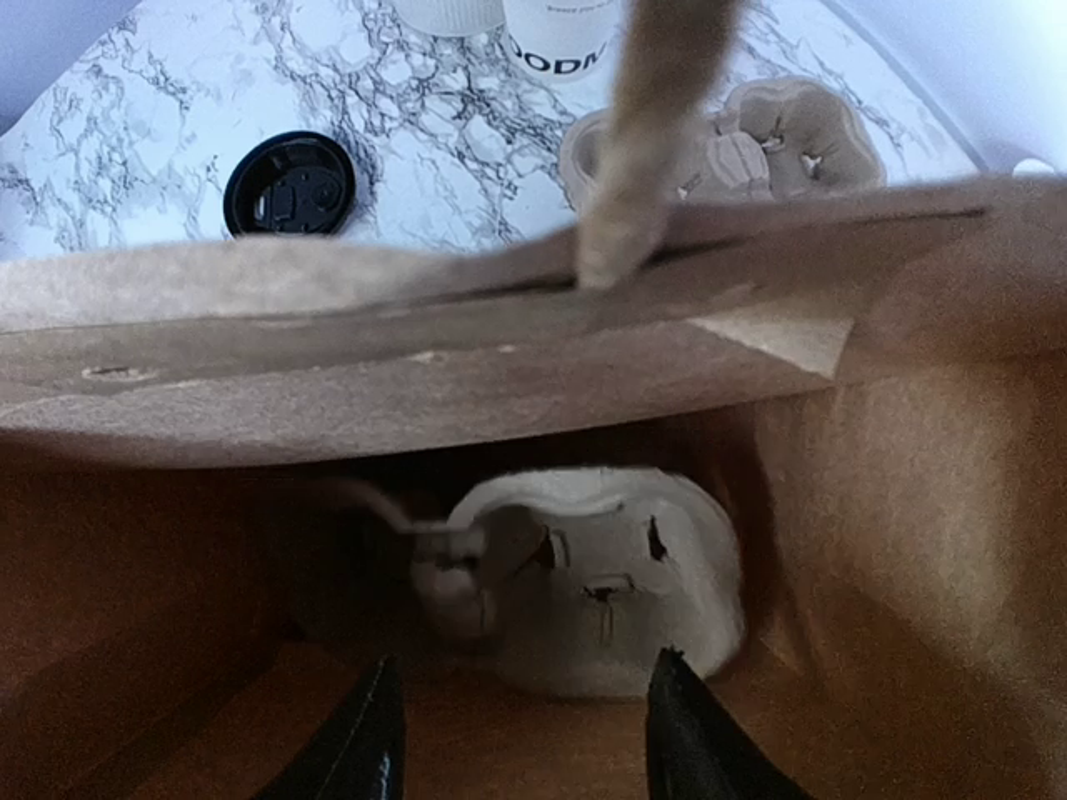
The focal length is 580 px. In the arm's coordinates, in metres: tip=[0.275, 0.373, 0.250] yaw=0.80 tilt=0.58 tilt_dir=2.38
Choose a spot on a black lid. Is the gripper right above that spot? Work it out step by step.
Black lid: at (294, 184)
Going straight down, the gripper lands at: (523, 534)
Gap right in the image ≈ -0.152 m
Gap up in the image ≈ 0.224 m
Image right, in the arm's axes = (cos(yaw), sin(yaw)) = (cos(0.80), sin(0.80)) = (0.697, 0.717)
Image up, in the arm's axes = (-sin(yaw), cos(yaw)) = (-0.717, 0.697)
Move = gap right × image right + gap up × image up = -0.152 × (0.697, 0.717) + 0.224 × (-0.717, 0.697) = (-0.267, 0.047) m
New position = tip + move = (0.275, 0.373) + (-0.267, 0.047) = (0.008, 0.420) m
Length of the move = √((-0.267)² + 0.047²) = 0.271 m
Lined up (within 0.02 m)? 0.271 ≥ 0.02, so no
